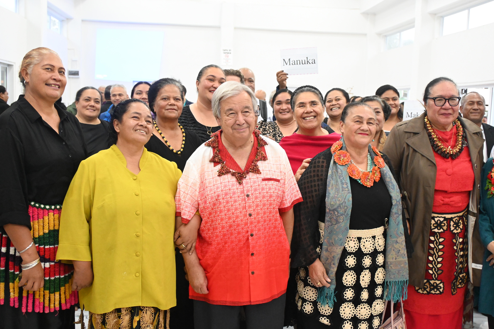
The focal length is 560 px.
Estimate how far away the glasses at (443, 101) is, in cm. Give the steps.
Edges: (427, 98), (461, 98)
True size ≈ 17.6 cm
Apparent size = 461 − 427 = 34 px
Distance from the camera = focal length × true size / apparent size = 560 × 17.6 / 34 = 289.9 cm
